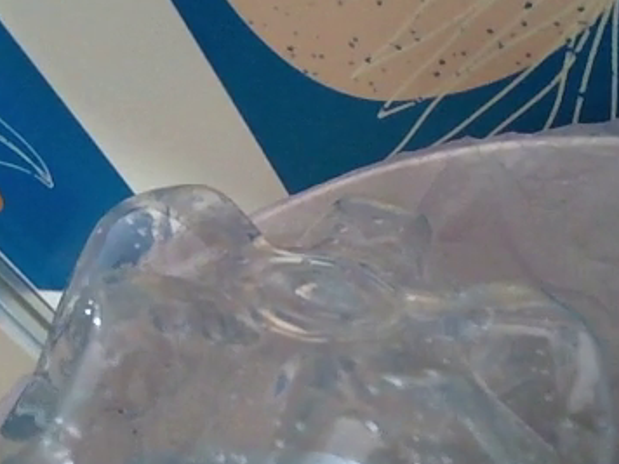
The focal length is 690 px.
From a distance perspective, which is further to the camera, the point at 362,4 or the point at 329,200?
the point at 362,4

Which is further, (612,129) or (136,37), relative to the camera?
(136,37)

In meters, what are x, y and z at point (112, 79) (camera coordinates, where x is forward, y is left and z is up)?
(0.368, 0.106, 0.082)

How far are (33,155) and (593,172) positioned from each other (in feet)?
1.263

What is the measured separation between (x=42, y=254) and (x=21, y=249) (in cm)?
2.8

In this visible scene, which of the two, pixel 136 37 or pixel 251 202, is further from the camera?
pixel 251 202

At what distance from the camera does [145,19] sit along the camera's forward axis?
12.81 inches

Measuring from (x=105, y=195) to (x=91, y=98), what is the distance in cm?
9.1

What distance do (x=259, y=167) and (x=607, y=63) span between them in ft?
0.582

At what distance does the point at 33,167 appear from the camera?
1.563 ft

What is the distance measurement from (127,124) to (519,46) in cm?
22.3

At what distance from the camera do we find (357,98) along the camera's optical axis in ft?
1.005

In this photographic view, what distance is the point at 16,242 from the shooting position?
590 mm

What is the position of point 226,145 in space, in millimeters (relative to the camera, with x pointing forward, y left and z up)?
(366, 44, 46)

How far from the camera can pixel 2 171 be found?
0.503 meters

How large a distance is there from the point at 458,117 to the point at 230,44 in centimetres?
10.6

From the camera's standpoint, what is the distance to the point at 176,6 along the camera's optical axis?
0.311 meters

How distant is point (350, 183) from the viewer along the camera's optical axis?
0.221 m

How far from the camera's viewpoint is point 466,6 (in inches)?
10.01

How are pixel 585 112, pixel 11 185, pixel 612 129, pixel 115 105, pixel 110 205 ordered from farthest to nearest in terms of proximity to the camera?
pixel 11 185, pixel 110 205, pixel 115 105, pixel 585 112, pixel 612 129

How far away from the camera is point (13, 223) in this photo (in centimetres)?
56.5

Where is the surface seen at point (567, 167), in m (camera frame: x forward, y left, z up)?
(0.191, -0.069, 0.017)

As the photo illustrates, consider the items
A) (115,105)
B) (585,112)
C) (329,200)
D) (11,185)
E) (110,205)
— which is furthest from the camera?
(11,185)
